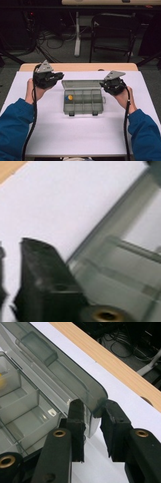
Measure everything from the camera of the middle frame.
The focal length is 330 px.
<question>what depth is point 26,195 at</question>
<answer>about 44.3cm</answer>
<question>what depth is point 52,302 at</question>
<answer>about 8.0cm</answer>
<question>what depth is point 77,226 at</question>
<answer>about 40.7cm</answer>
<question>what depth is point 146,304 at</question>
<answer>about 29.8cm</answer>
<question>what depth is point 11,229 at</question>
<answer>about 39.6cm</answer>
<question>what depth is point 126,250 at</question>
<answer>about 33.8cm</answer>
